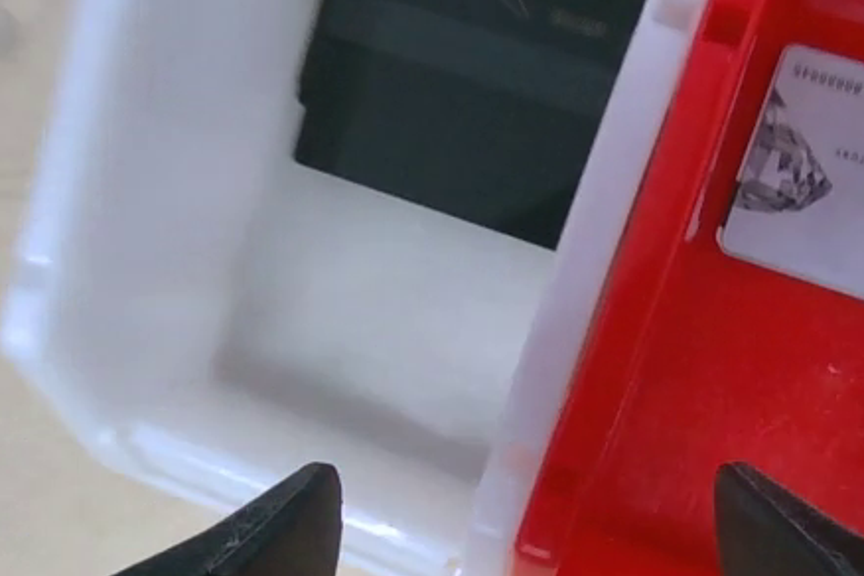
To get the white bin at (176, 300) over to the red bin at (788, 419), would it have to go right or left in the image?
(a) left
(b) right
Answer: (b)
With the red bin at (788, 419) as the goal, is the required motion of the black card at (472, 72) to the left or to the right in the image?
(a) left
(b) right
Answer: (b)
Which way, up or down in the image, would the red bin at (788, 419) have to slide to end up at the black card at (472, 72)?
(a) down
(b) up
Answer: (b)
